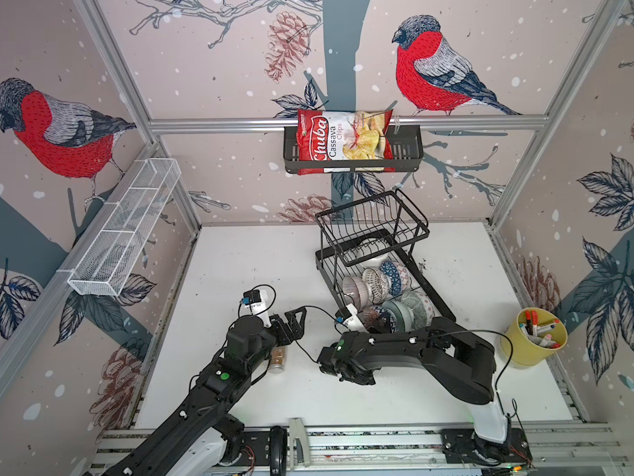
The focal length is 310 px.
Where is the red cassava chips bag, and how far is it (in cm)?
(322, 135), 88.8 cm
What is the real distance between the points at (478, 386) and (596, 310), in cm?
55.1
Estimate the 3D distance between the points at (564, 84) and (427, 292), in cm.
69.1
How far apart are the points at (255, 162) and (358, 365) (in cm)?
75.9
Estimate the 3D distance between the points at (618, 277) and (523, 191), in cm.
47.0
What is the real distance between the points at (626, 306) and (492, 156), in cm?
57.5
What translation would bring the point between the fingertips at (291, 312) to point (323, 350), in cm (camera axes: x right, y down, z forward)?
8.1, 8.1, -4.8
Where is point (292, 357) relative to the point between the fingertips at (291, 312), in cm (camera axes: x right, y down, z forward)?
-0.9, 14.2, 8.2
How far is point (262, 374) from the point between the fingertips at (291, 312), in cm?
17.5
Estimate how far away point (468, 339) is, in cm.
52.5
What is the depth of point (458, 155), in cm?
105.8
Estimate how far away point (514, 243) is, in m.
1.160
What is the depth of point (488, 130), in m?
0.993
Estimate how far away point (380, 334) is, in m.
0.751
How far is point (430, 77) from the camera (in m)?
0.878
